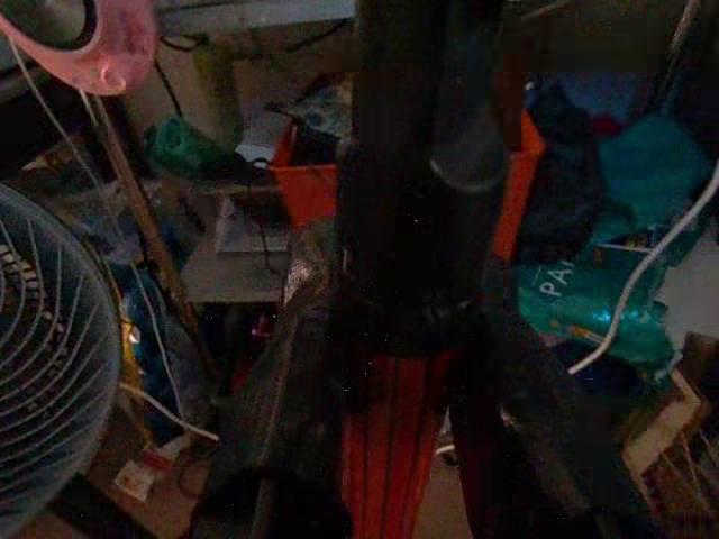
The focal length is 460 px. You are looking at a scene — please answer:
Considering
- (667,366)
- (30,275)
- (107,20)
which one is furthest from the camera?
(667,366)

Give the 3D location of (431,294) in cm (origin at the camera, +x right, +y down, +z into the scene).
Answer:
(0.9, 0.4, 6.2)

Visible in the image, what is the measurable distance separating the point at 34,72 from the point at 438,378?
2.226 feet

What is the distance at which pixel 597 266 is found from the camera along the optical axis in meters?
0.598

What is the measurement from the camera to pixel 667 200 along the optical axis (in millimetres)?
611

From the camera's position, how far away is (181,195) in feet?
2.557

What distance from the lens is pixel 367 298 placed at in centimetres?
6.5

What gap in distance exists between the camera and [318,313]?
0.070 m

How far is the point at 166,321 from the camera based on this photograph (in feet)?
2.515

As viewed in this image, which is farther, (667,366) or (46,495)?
(667,366)

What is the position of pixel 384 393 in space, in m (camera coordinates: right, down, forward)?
(0.004, 0.021, 0.078)

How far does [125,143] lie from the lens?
0.537 meters

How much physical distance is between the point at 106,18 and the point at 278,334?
0.432 metres

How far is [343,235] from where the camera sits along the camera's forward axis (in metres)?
0.064

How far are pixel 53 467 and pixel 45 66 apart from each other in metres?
0.346

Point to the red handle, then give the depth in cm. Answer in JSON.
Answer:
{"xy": [388, 450], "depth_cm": 9.3}

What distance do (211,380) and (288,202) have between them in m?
0.431

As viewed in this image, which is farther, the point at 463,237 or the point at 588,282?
the point at 588,282
